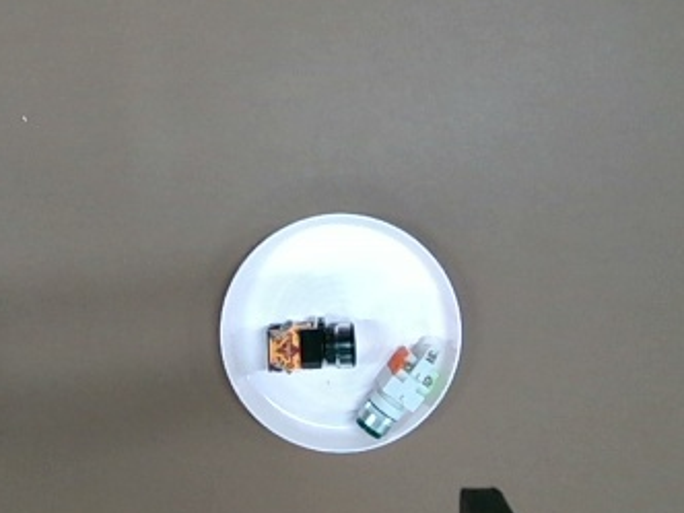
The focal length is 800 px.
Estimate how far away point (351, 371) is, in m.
0.625
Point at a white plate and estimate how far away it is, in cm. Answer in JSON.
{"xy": [357, 268], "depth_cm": 62.2}
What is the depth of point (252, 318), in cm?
62.5
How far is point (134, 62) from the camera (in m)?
0.624
